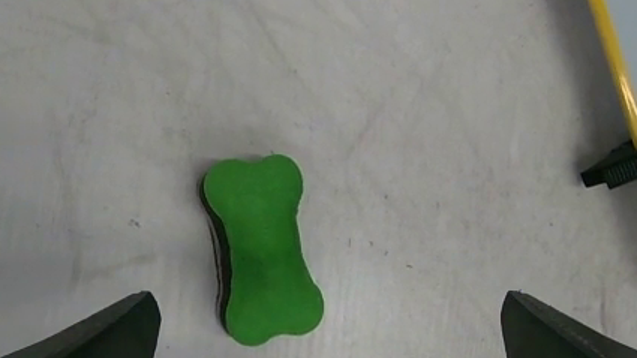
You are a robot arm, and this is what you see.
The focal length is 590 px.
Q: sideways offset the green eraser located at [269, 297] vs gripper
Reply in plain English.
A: My estimate is 0.9 inches left.
